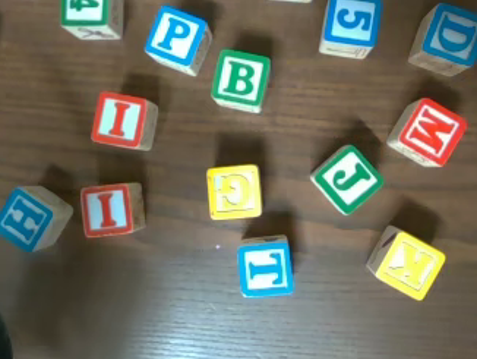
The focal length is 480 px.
fingertip approach offset of the green-edged cube located at (242,75)	20.3 cm
the yellow-faced cube located at (234,200) camera range	27.8 cm
